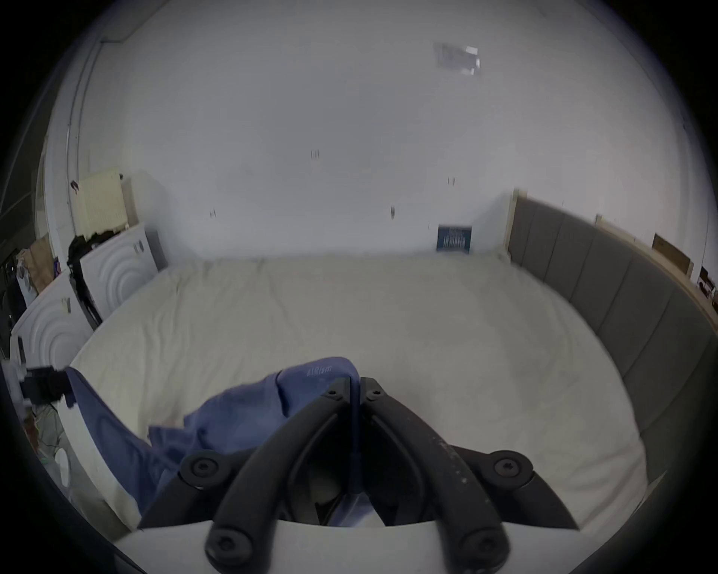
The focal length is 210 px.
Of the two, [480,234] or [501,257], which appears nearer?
[501,257]

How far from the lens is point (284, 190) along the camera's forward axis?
35.73 inches

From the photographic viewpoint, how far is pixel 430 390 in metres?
0.359

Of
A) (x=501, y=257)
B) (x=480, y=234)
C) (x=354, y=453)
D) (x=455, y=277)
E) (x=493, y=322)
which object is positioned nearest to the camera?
(x=354, y=453)

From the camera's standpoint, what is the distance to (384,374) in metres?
0.402

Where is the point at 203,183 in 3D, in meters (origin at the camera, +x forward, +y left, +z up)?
(0.882, 0.866, 0.582)

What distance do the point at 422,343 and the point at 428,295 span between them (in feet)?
0.693

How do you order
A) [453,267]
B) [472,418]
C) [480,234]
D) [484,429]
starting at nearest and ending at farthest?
[484,429], [472,418], [453,267], [480,234]

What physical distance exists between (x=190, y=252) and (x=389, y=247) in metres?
1.269

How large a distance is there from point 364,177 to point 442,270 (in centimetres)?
52.5

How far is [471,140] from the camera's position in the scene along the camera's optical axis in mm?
725

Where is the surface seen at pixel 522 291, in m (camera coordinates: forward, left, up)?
(0.594, -0.564, -0.012)

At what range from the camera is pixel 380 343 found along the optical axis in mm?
476

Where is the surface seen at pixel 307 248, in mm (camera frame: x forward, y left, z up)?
(1051, 264, 199)

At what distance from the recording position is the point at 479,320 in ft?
1.664

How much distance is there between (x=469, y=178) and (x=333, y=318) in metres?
0.864

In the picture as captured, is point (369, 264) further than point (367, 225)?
No

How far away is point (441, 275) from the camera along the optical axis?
29.16 inches

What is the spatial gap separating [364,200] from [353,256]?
0.265m

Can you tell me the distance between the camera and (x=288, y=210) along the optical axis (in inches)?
37.75

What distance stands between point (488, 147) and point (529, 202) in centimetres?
32.2

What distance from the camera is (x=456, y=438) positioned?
27.0 centimetres

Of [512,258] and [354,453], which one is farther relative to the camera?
[512,258]
